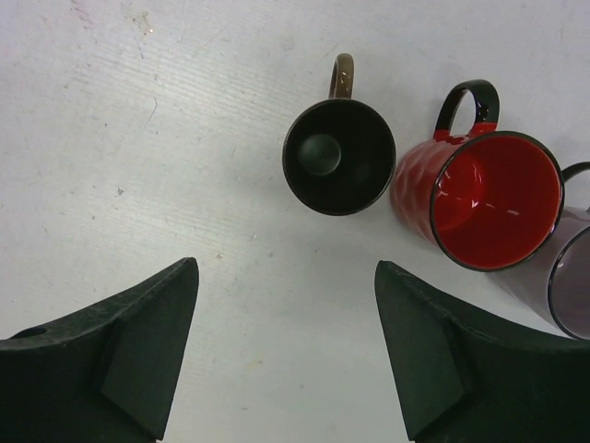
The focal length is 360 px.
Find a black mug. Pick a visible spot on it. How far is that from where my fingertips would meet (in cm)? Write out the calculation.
Where the fingertips would meet: pixel (285, 266), depth ≈ 14.9 cm
Black mug: pixel (338, 157), depth ≈ 28.6 cm
Forward = object depth − fingertip depth = 28.6 − 14.9 = 13.7 cm
Right of the fingertips ≈ 3.9 cm
Down from the fingertips ≈ -6.8 cm
Distance = √(forward² + right² + down²) = √(13.7² + 3.9² + (-6.8)²) = 15.8 cm
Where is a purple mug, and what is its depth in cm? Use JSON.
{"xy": [567, 277], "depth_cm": 30.9}
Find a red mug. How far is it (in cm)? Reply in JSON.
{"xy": [479, 198], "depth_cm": 29.6}
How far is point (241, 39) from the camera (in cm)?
27.0
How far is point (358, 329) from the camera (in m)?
0.326
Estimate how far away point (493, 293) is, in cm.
32.9
